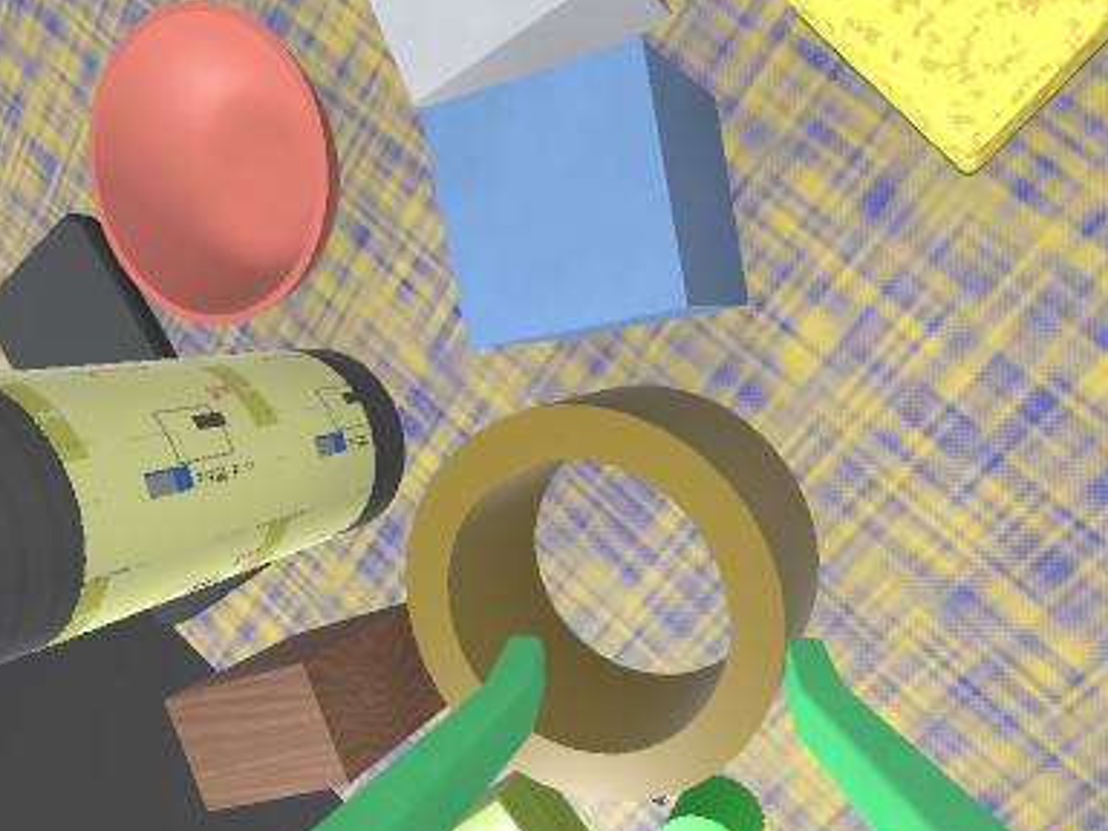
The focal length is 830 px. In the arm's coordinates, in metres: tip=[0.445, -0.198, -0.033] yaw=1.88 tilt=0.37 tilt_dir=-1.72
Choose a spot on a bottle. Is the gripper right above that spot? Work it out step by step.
Bottle: at (137, 489)
Going straight down, the gripper lands at: (741, 570)
Error right in the picture ≈ -0.114 m
Error up in the picture ≈ 0.034 m
Picture right, in the arm's axes = (cos(yaw), sin(yaw)) = (cos(1.88), sin(1.88)) = (-0.304, 0.953)
Picture up, in the arm's axes = (-sin(yaw), cos(yaw)) = (-0.953, -0.304)
Move = error right * picture right + error up * picture up = -0.114 * (-0.304, 0.953) + 0.034 * (-0.953, -0.304) = (0.002, -0.119) m
Target = tip + move = (0.445, -0.198) + (0.002, -0.119) = (0.447, -0.317) m
Distance to move = sqrt(0.002^2 + (-0.119)^2) = 0.119 m
Lined up (within 0.02 m)? 0.119 >= 0.02, so no
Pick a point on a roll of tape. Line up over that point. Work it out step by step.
Roll of tape: at (590, 693)
Going straight down, the gripper lands at: (741, 570)
Error right in the picture ≈ -0.039 m
Error up in the picture ≈ -0.036 m
Picture right, in the arm's axes = (cos(yaw), sin(yaw)) = (cos(1.88), sin(1.88)) = (-0.304, 0.953)
Picture up, in the arm's axes = (-sin(yaw), cos(yaw)) = (-0.953, -0.304)
Move = error right * picture right + error up * picture up = -0.039 * (-0.304, 0.953) + (-0.036) * (-0.953, -0.304) = (0.046, -0.026) m
Target = tip + move = (0.445, -0.198) + (0.046, -0.026) = (0.491, -0.224) m
Distance to move = sqrt(0.046^2 + (-0.026)^2) = 0.053 m
Lined up to begin with (within 0.02 m)? 0.053 >= 0.02, so no
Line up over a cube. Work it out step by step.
Cube: at (584, 200)
Going straight down, the gripper lands at: (741, 570)
Error right in the picture ≈ -0.024 m
Error up in the picture ≈ 0.097 m
Picture right, in the arm's axes = (cos(yaw), sin(yaw)) = (cos(1.88), sin(1.88)) = (-0.304, 0.953)
Picture up, in the arm's axes = (-sin(yaw), cos(yaw)) = (-0.953, -0.304)
Move = error right * picture right + error up * picture up = -0.024 * (-0.304, 0.953) + 0.097 * (-0.953, -0.304) = (-0.085, -0.052) m
Target = tip + move = (0.445, -0.198) + (-0.085, -0.052) = (0.360, -0.250) m
Distance to move = sqrt((-0.085)^2 + (-0.052)^2) = 0.100 m
Lined up to begin with (within 0.02 m)? 0.100 >= 0.02, so no
